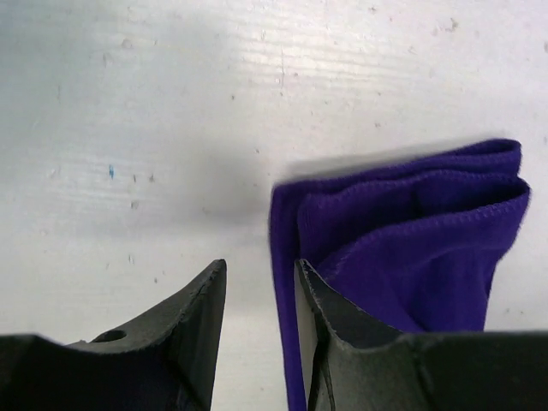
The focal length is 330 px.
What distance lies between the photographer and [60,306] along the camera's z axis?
6.95 inches

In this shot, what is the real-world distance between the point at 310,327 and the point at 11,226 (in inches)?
6.03

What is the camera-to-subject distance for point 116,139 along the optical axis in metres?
0.150

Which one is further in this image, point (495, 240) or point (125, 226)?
point (495, 240)

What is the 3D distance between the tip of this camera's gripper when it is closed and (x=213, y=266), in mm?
23

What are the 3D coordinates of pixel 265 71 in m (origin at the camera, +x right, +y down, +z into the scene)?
(-0.006, -0.062, 0.152)

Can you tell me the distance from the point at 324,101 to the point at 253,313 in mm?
129

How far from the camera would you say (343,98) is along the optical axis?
0.164 m

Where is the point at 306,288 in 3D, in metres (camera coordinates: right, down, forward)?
(0.008, 0.026, 0.106)

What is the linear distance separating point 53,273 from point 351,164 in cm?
16.4

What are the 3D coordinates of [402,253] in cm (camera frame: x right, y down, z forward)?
(7.1, 2.6, 19.2)

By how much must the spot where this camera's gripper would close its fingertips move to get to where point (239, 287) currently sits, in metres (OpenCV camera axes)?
(-0.015, 0.022, 0.046)

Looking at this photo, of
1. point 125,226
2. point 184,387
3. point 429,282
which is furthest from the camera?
point 429,282

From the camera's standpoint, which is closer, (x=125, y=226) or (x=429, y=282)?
(x=125, y=226)

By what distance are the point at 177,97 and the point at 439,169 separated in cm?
14.2

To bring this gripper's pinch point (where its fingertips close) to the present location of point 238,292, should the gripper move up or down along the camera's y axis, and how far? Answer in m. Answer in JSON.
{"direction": "down", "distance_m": 0.025}

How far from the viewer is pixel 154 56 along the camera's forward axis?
0.141m

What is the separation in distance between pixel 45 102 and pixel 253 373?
19.5 cm

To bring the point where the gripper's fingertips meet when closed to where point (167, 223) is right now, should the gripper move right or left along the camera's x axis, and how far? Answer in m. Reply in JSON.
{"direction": "left", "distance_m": 0.049}

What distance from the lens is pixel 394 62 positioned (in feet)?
0.530

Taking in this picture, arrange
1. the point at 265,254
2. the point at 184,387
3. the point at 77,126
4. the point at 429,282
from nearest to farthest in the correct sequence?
the point at 184,387 < the point at 77,126 < the point at 265,254 < the point at 429,282

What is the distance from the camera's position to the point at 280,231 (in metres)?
0.182

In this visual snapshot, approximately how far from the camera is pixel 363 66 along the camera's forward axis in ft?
0.523

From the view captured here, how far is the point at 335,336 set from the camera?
0.222 feet

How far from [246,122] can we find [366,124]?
6.1cm

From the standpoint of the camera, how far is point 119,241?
16.9cm

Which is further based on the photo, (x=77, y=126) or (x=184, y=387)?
(x=77, y=126)
